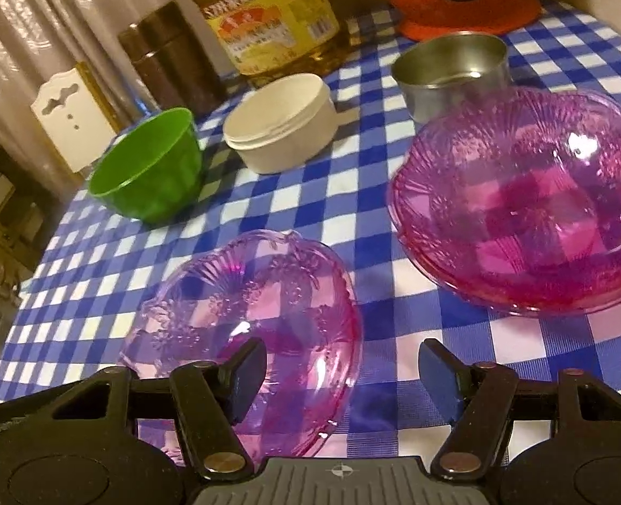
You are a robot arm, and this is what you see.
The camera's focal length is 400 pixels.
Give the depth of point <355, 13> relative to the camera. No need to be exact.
60 cm
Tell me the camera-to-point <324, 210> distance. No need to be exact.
33 cm
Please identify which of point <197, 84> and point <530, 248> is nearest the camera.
point <530, 248>
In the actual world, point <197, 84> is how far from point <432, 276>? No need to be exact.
54 cm
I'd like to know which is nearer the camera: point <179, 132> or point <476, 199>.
point <476, 199>
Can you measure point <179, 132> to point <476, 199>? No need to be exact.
36 cm
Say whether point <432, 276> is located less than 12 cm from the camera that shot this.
no
